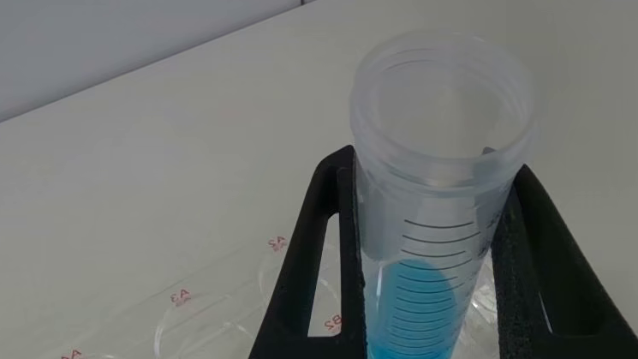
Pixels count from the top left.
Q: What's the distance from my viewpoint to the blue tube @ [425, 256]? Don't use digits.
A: eleven centimetres
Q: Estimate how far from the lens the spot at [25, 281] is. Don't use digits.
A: twenty-eight centimetres
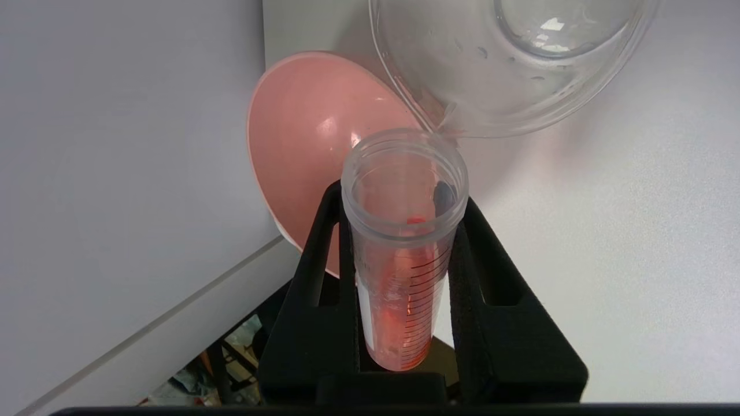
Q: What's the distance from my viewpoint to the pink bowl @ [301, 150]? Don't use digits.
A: twenty-seven centimetres
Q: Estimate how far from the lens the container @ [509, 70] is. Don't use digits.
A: twenty-one centimetres
